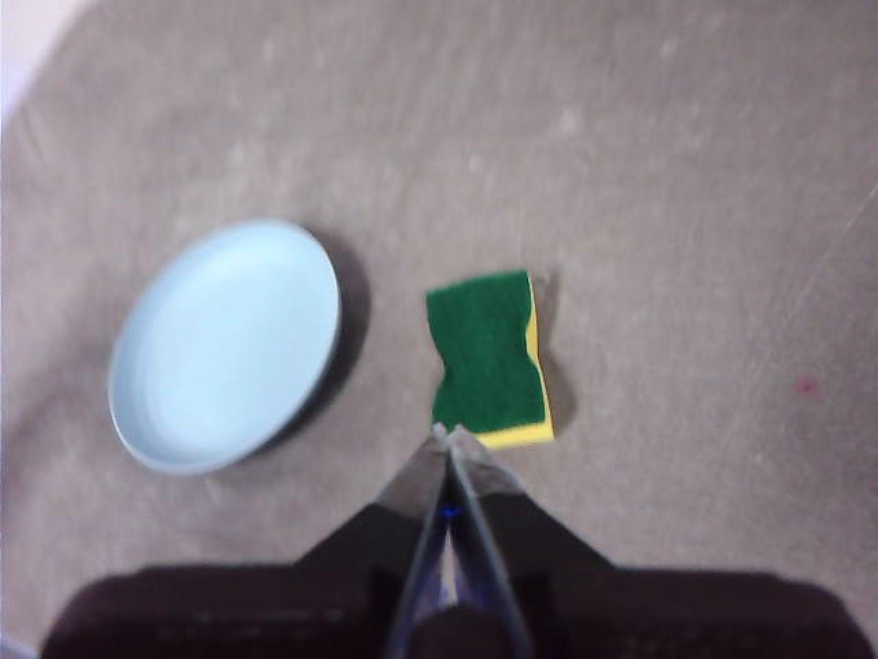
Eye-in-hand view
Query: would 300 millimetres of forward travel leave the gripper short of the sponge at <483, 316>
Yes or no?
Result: no
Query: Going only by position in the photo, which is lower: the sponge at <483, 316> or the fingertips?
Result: The fingertips are lower in the photo.
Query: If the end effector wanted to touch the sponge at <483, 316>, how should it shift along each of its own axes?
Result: You'd move 2.1 centimetres right, 5.5 centimetres down and 23.2 centimetres forward.
